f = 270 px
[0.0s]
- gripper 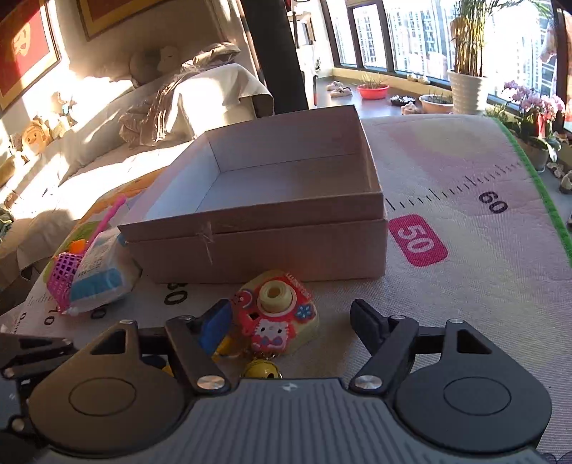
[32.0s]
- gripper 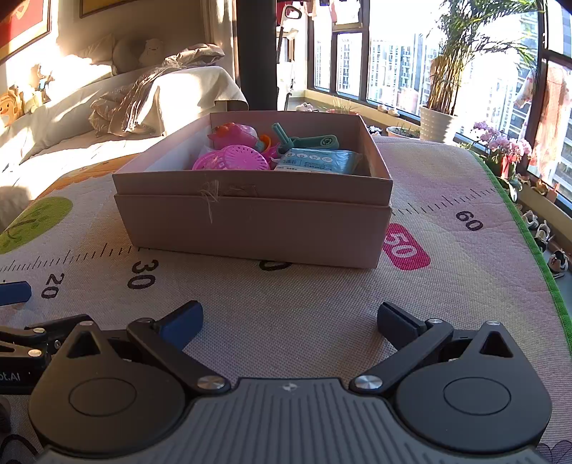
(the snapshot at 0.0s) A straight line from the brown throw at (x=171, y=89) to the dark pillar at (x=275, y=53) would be 65.0 cm long.
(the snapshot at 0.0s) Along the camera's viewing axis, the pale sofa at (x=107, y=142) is 119.0 cm out.
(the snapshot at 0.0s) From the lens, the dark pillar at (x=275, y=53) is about 111.6 cm away.
